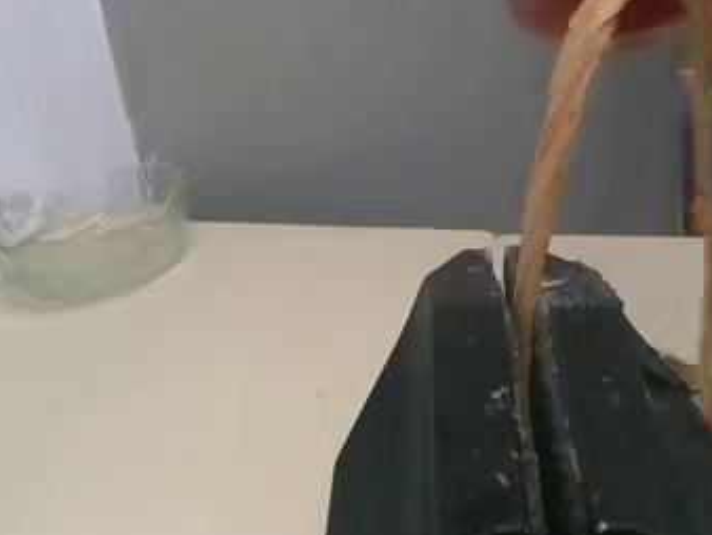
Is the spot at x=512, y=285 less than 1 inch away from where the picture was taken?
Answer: No.
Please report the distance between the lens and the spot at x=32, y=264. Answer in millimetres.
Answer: 650
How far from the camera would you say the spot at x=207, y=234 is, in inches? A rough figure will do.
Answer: 30
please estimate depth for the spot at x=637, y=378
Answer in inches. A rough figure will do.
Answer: 3
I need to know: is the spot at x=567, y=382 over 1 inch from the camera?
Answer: Yes.
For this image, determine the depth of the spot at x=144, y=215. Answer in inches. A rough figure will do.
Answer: 28
